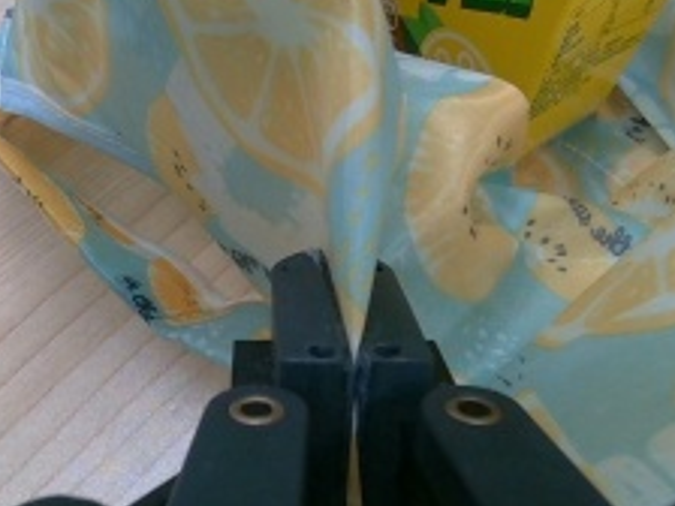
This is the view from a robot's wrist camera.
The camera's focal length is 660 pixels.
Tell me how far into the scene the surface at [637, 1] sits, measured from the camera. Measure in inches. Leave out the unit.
6.3
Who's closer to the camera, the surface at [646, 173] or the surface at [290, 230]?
surface at [290, 230]
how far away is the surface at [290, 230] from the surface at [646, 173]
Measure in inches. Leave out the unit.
4.9
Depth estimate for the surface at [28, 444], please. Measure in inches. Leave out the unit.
6.1
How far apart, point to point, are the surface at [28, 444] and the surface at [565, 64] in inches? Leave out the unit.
6.3
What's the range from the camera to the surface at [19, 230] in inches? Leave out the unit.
7.2
